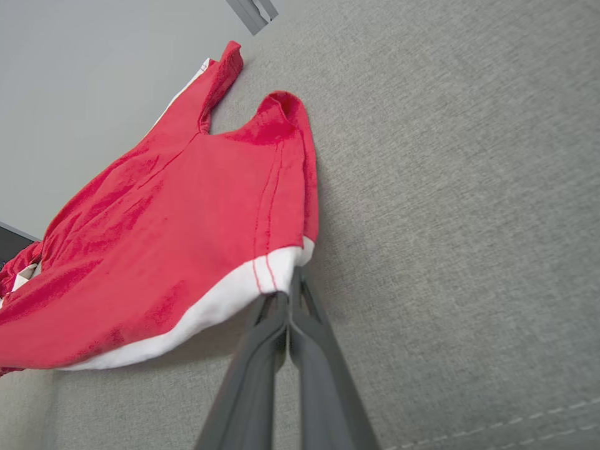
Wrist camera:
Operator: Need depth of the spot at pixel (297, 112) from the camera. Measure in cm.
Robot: 20.5
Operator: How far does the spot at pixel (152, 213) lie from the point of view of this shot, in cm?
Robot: 24.2
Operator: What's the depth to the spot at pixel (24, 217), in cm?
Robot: 89.3
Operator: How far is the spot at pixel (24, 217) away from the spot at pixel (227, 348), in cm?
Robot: 110.0
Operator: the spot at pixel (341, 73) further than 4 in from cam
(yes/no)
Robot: Yes
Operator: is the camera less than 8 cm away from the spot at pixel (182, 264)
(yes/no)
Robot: No
